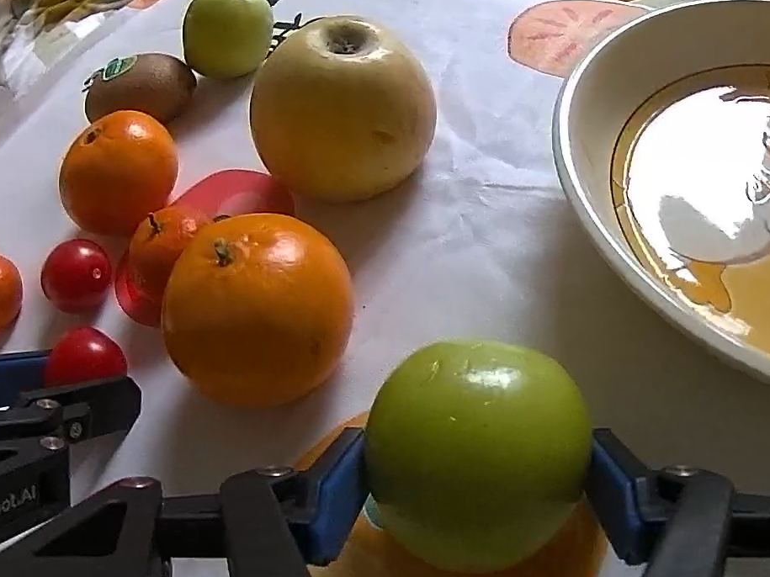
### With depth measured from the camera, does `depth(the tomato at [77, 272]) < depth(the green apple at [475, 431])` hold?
no

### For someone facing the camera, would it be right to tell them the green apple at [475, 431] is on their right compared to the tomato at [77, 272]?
no

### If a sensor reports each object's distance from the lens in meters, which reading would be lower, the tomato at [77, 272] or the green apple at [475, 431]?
the green apple

